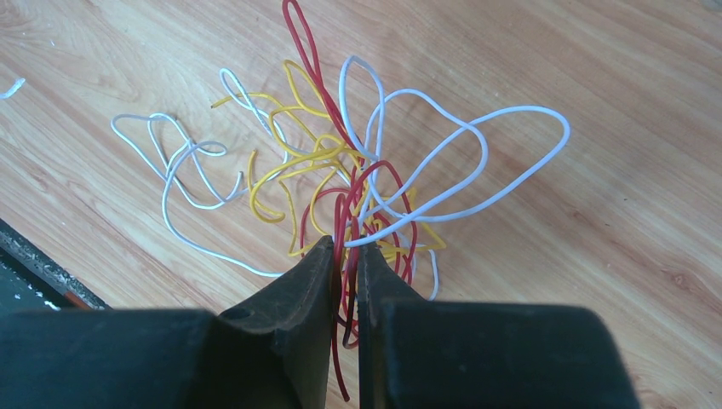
- Estimate the camera's range to the surface at (381,149). Report lengths in cm. Just the number.
= 19.3
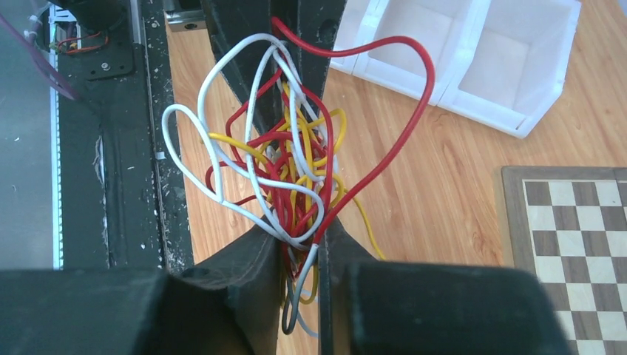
- Estimate the camera's range to the surface at (523,131). Report lengths in cm. Just the number.
= 40.5
